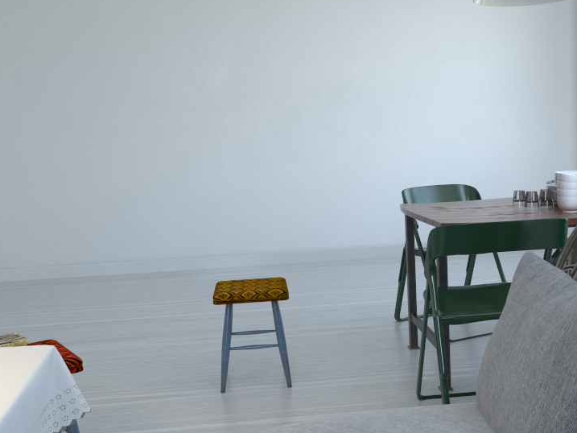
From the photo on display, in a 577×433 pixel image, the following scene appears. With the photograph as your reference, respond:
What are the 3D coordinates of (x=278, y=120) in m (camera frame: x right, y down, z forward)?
(-0.11, -1.05, 7.80)

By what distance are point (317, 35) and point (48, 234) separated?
142 inches

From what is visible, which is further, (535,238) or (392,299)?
(392,299)

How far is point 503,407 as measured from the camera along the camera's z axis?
75.7 inches

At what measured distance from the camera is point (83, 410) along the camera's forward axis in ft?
8.04

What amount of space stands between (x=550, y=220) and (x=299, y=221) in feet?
16.3

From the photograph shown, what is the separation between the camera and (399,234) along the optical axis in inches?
315

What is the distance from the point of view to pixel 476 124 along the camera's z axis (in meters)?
7.91

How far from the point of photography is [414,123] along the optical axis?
310 inches

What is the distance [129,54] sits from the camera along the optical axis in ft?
25.1

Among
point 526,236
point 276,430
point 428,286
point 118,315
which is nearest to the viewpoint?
point 276,430

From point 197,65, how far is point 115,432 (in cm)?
493

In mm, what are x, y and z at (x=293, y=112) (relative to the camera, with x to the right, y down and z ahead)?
(54, -1140, 7796)

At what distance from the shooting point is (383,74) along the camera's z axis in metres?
7.80

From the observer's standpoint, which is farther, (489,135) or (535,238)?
(489,135)

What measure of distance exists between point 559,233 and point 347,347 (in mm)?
1946

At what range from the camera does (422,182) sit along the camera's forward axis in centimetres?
795

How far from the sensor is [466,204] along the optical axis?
14.8 feet

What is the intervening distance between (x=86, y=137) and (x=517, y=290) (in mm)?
6366

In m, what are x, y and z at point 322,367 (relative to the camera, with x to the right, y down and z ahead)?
(0.21, 0.91, 4.33)

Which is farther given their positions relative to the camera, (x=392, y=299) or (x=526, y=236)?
(x=392, y=299)

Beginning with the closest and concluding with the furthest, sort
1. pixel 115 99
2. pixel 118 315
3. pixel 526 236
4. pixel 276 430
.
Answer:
pixel 276 430
pixel 526 236
pixel 118 315
pixel 115 99

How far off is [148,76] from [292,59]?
1549 millimetres
